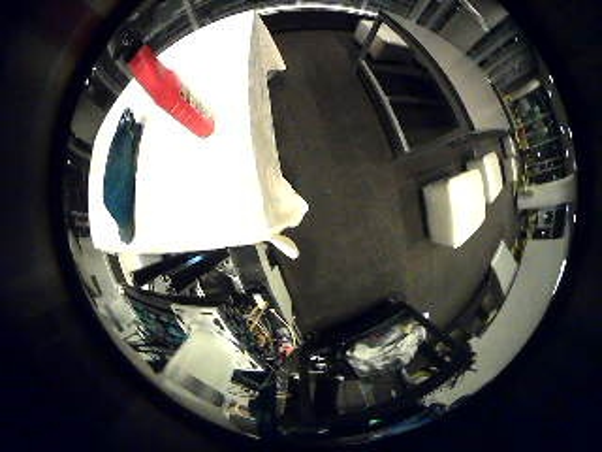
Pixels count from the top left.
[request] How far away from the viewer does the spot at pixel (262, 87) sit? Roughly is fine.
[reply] roughly 0.51m
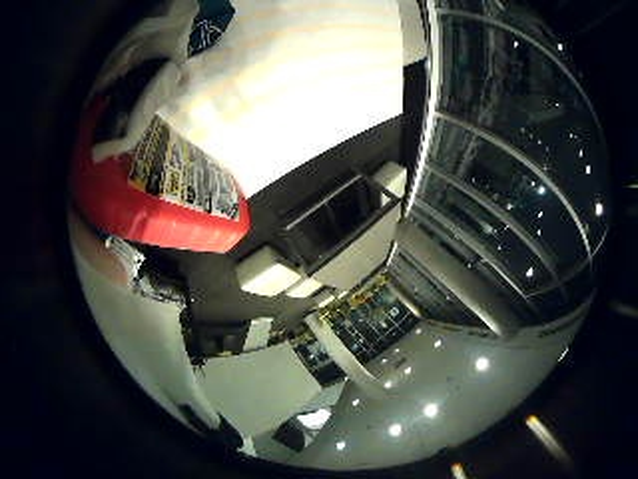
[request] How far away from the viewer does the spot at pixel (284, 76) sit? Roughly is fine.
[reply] roughly 0.27m
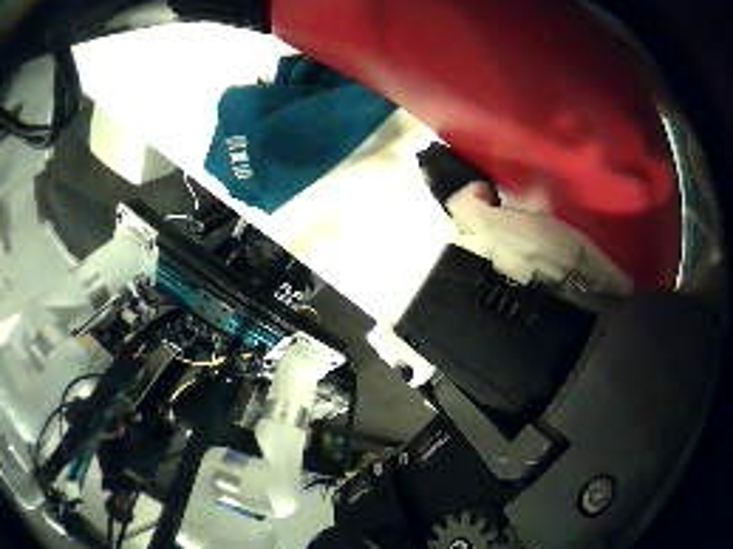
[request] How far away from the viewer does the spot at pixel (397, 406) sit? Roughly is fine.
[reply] roughly 2.00m
